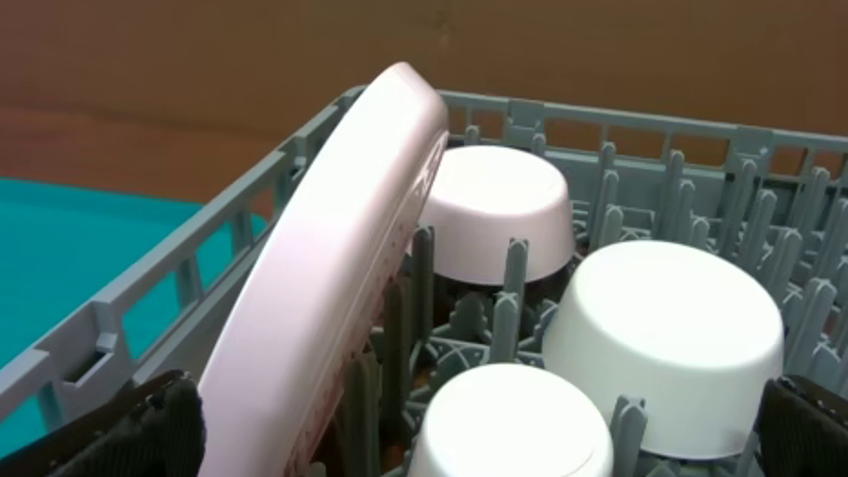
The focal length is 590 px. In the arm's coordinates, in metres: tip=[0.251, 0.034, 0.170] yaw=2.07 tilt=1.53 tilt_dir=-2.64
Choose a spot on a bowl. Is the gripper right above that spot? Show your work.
Bowl: at (665, 334)
Where the gripper would land: below the picture
Gap right in the picture ≈ 0.083 m
Gap up in the picture ≈ 0.127 m
Picture right, in the arm's axes = (cos(yaw), sin(yaw)) = (cos(2.07), sin(2.07)) = (-0.479, 0.878)
Picture up, in the arm's axes = (-sin(yaw), cos(yaw)) = (-0.878, -0.479)
Move = gap right · picture right + gap up · picture up = 0.083 · (-0.479, 0.878) + 0.127 · (-0.878, -0.479) = (-0.151, 0.012) m
New position = tip + move = (0.251, 0.034) + (-0.151, 0.012) = (0.100, 0.046) m
Distance to move = √((-0.151)² + 0.012²) = 0.151 m
Lined up (within 0.02 m)? 0.151 ≥ 0.02, so no
